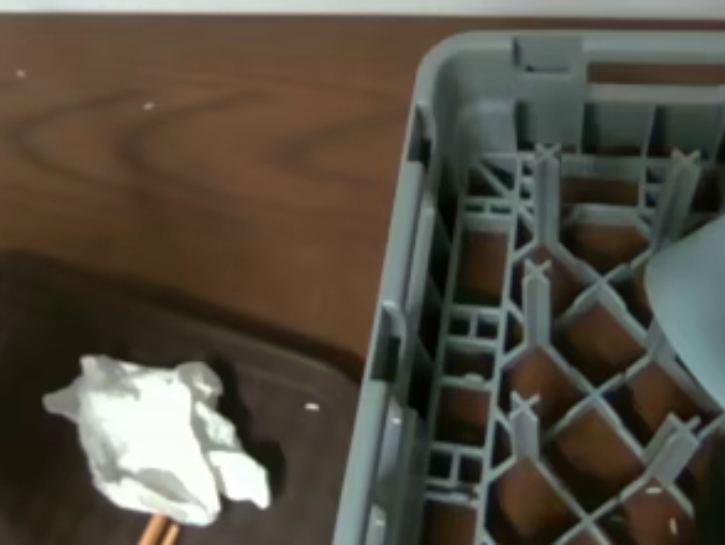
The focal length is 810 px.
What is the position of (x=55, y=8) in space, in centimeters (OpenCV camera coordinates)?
(-22.8, -19.6, 56.7)

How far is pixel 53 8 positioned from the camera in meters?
0.567

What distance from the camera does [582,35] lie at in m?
0.351

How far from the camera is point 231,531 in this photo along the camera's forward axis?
0.392m

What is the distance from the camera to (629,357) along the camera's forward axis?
1.253 ft

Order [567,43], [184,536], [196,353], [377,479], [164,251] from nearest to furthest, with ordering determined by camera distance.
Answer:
[377,479] → [567,43] → [184,536] → [196,353] → [164,251]

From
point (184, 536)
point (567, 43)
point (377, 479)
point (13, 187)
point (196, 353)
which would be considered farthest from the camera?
point (13, 187)

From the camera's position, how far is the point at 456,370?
0.391 m

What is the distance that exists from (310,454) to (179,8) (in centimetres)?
32.2

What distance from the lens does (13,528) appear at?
41.3 centimetres

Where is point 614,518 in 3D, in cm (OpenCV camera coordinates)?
(10.5, 10.3, 35.6)

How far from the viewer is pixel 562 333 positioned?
0.392m

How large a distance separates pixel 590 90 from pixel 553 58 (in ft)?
0.084

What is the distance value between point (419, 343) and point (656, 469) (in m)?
0.107

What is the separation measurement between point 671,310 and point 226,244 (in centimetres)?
25.3

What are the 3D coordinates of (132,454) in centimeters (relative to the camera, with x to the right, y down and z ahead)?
(-11.5, 9.1, 40.1)

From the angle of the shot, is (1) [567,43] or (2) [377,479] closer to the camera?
(2) [377,479]

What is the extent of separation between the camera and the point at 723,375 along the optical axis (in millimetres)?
273

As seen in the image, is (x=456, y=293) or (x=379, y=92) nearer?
(x=456, y=293)

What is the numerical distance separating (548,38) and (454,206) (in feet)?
0.304

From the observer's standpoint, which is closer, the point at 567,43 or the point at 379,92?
the point at 567,43

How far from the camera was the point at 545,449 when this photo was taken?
1.225 ft

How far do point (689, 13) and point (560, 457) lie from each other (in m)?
0.258
